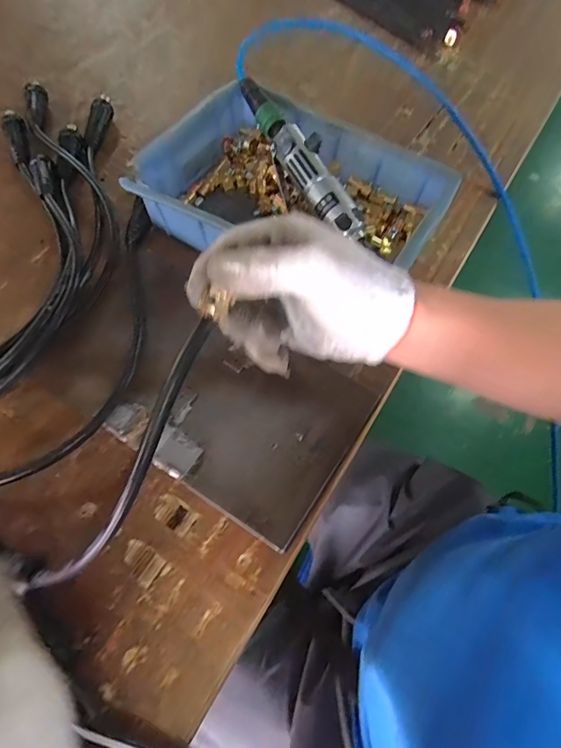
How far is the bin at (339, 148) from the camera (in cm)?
47.9
